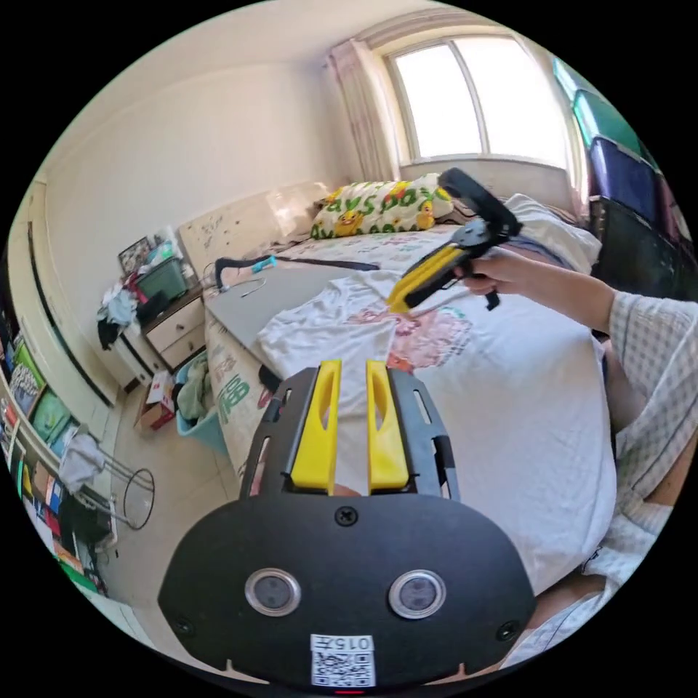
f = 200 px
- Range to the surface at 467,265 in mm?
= 196
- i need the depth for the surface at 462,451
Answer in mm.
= 218
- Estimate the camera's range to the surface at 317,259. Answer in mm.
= 1179
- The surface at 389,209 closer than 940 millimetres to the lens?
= no
